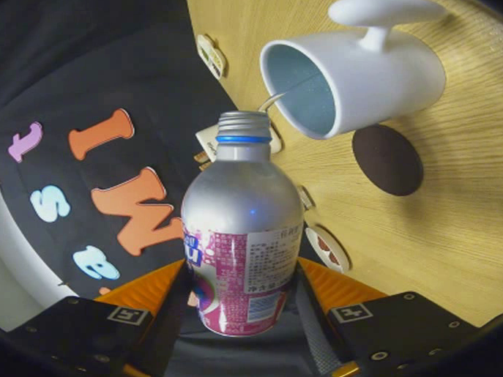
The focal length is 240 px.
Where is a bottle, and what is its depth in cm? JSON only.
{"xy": [241, 206], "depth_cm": 10.2}
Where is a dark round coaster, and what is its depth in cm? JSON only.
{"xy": [384, 151], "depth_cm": 21.2}
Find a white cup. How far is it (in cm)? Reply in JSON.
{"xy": [368, 75], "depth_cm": 10.0}
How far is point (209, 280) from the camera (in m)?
0.112
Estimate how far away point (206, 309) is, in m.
0.121
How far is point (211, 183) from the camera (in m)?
0.110
